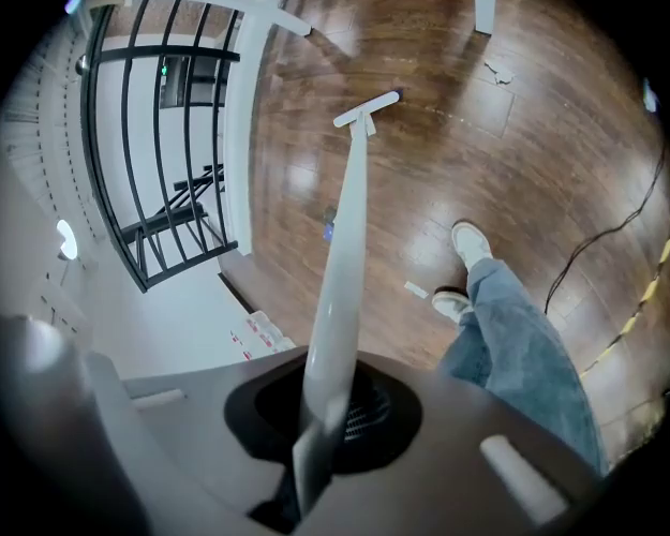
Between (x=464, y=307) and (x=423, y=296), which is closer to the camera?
(x=464, y=307)

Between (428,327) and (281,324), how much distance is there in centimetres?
158.3

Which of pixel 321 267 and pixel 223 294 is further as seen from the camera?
pixel 223 294

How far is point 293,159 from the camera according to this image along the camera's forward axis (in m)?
0.72

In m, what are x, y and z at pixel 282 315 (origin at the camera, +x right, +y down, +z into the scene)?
(-0.561, 0.513, 1.643)

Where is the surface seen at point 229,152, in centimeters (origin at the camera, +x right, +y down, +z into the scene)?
(-71.9, -79.5, 84.5)

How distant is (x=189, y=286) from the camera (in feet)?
7.33

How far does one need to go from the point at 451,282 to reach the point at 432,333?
0.980ft

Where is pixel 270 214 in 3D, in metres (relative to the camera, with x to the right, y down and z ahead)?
(-0.436, -0.361, 1.020)

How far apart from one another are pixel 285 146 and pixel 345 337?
953 mm

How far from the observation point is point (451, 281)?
54.3 centimetres

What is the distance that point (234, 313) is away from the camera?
216.9 cm

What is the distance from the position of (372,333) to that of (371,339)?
0.06 metres

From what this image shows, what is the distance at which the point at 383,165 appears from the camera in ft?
1.68

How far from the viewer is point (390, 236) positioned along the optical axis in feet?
2.03

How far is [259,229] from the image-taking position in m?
1.18

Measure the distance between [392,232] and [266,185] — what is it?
832mm

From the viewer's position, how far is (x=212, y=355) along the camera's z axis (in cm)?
163.1

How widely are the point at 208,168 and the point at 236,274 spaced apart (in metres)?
3.89

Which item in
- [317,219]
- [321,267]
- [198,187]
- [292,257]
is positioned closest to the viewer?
[317,219]

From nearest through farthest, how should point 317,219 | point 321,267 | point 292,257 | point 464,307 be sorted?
point 464,307
point 317,219
point 321,267
point 292,257

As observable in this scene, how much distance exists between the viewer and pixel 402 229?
0.58 m

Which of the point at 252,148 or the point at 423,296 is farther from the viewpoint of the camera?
the point at 252,148
